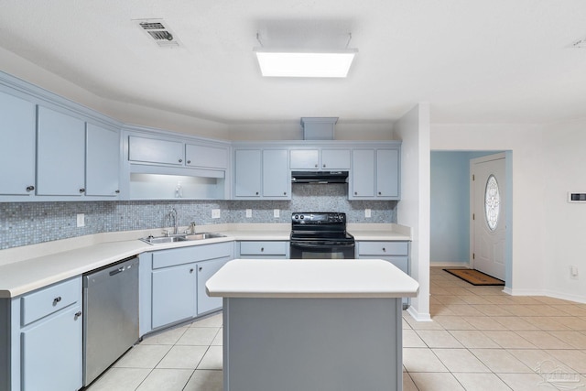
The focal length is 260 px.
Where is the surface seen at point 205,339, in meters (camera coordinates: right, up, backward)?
(-0.84, -1.39, -2.54)

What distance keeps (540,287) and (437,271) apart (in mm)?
1388

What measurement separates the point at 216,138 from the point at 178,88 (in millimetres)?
908

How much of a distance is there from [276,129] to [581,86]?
10.8ft

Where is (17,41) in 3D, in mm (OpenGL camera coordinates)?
(-1903, 1064, -1816)

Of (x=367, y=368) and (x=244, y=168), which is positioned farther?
(x=244, y=168)

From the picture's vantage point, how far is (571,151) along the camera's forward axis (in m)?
3.56

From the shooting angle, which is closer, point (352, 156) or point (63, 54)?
point (63, 54)

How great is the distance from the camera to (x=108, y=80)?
7.86ft

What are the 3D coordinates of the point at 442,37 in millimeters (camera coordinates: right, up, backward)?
(995, 1053, -1745)

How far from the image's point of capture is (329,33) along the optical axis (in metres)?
1.73

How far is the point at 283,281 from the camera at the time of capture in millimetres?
1447

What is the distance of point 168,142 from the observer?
2.97m

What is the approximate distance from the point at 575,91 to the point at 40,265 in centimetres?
487

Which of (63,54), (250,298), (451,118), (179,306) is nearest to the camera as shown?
(250,298)

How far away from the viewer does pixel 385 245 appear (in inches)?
125

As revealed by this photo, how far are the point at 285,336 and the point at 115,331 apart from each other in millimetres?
1575

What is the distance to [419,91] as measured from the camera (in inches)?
103

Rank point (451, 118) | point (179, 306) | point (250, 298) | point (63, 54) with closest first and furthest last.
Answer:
point (250, 298)
point (63, 54)
point (179, 306)
point (451, 118)

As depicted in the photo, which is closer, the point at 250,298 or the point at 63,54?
the point at 250,298

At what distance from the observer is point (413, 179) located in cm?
312

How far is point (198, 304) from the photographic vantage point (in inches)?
113

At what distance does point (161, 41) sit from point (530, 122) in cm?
462
